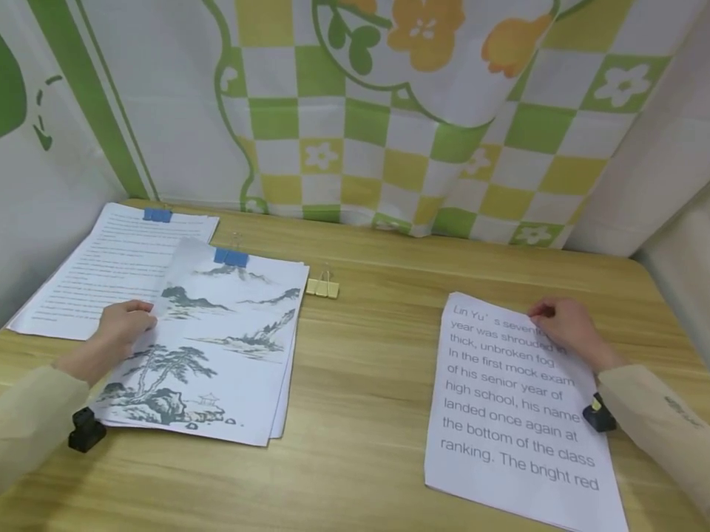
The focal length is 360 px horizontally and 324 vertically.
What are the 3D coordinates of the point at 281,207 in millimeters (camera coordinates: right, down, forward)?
(-142, -126, 690)

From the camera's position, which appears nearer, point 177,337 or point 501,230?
point 177,337

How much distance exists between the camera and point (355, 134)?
57.9 cm

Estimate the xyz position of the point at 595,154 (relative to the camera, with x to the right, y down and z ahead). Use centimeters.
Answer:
(34.2, -17.7, 54.6)

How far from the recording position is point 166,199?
678 millimetres

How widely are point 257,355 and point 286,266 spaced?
0.558ft

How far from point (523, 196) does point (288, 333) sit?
0.452 meters

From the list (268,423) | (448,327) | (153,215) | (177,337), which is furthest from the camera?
(153,215)

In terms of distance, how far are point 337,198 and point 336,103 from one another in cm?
18.3

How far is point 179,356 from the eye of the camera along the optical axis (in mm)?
457

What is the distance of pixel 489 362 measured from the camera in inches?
20.68

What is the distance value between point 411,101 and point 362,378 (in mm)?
425

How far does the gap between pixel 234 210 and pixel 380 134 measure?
1.043 ft

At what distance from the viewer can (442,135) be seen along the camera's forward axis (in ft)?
1.725

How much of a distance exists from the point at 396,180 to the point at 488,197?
16.3cm

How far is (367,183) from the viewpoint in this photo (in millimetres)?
643

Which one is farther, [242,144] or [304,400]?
[242,144]

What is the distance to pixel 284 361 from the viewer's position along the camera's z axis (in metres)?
0.482

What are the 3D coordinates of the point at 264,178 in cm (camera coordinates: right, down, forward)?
(-16.4, -17.7, 64.5)

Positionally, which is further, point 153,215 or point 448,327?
point 153,215

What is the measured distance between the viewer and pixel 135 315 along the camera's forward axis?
0.434 metres

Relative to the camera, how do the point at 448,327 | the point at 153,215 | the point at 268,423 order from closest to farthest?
the point at 268,423
the point at 448,327
the point at 153,215

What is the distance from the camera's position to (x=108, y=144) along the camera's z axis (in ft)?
2.003
